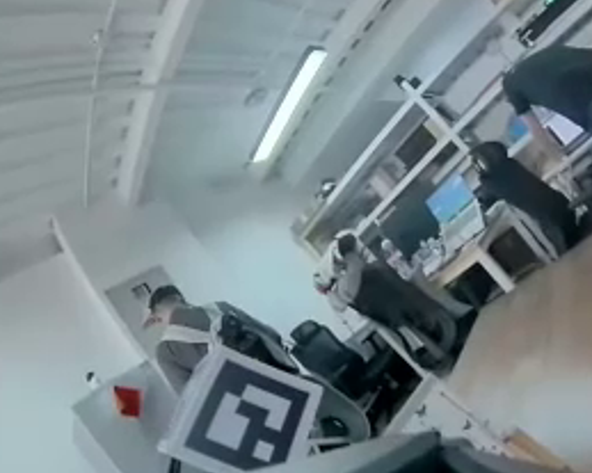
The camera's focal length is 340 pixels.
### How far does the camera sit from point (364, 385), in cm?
Somewhere near 284.2 cm.

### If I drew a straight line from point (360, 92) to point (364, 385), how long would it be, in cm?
They're about 285.1 cm apart.

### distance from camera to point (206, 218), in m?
About 3.550 m from the camera.

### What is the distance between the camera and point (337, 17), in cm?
Roughly 290.6 cm.

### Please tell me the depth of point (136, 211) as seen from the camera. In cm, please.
That's 305.8 cm.

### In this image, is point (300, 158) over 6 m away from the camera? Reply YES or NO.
NO

